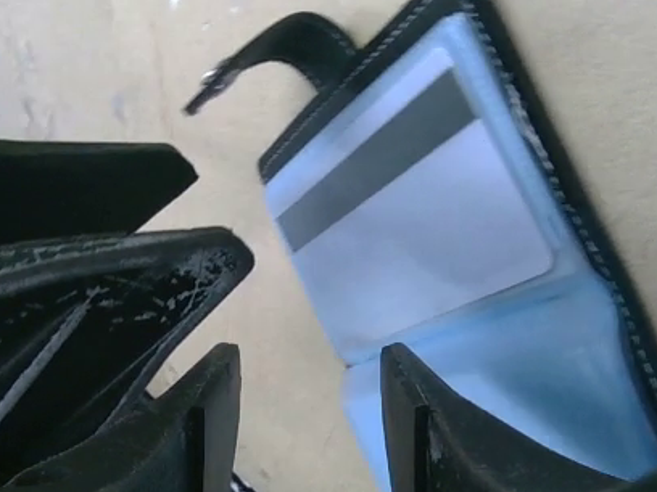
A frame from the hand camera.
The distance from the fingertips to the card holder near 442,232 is 4.3 cm.
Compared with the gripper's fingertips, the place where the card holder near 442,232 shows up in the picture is higher.
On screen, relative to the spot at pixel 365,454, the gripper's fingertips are higher.
